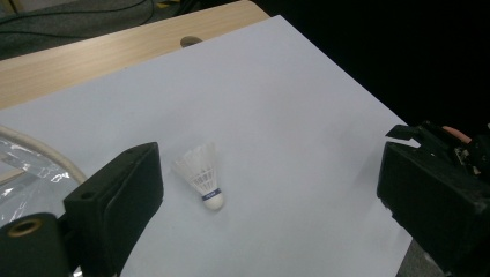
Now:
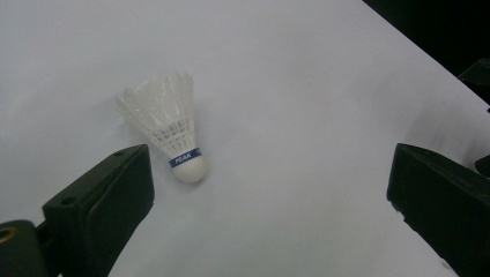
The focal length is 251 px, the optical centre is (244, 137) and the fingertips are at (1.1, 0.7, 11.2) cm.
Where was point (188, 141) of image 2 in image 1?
[213, 184]
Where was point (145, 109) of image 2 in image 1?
[188, 166]
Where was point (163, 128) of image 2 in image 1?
[198, 177]
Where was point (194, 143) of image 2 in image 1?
[216, 185]
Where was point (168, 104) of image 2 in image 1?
[201, 162]
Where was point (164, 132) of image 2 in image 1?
[199, 179]
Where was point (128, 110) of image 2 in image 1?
[179, 167]
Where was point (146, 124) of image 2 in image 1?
[189, 175]
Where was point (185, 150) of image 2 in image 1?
[211, 189]
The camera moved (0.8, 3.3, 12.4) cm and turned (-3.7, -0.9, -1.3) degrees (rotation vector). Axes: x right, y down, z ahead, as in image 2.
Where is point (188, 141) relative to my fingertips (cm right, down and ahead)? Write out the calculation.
Same point in image 1: (213, 184)
Lens distortion: small
Without the rotation = (213, 184) rotated by (3.7, 0.9, 1.3) degrees = (216, 167)
Shift in x = 216 - 188 = 28 px
Pixels from centre = 216 - 244 = -28 px
Depth = (focal length × move right - pixels from centre × move ahead) / shift = (251 × 0.8 - (-28) × 12.4) / 28 = (200.8 - (-347.2)) / 28 = 548 / 28 = 19.6 cm
Right of the camera = (x - centre x) × depth / focal length = (188 - 244) × 19.6 / 251 = -4.4 cm
Down from the camera = (y - centre y) × depth / focal length = (141 - 137) × 19.6 / 251 = 0.3 cm
From the fingertips = (right, down, depth) - fingertips = (-4.4, 0.3, 19.6) - (1.1, 0.7, 11.2) = (-5.5, -0.4, 8.4) cm
Between the fingers? no
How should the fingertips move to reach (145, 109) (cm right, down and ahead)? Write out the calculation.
Same point in image 1: (188, 166)
Lens distortion: small
Without the rotation = (188, 166) rotated by (3.7, 0.9, 1.3) degrees = (192, 148)
Shift in x = 192 - 145 = 47 px
Pixels from centre = 192 - 244 = -52 px
Depth = (focal length × move right - pixels from centre × move ahead) / shift = (251 × 0.8 - (-52) × 12.4) / 47 = (200.8 - (-644.8)) / 47 = 845.6 / 47 = 18.0 cm
Right of the camera = (x - centre x) × depth / focal length = (145 - 244) × 18.0 / 251 = -7.1 cm
Down from the camera = (y - centre y) × depth / focal length = (109 - 137) × 18.0 / 251 = -2.0 cm
From the fingertips = (right, down, depth) - fingertips = (-7.1, -2.0, 18.0) - (1.1, 0.7, 11.2) = (-8.2, -2.7, 6.8) cm
Between the fingers? no
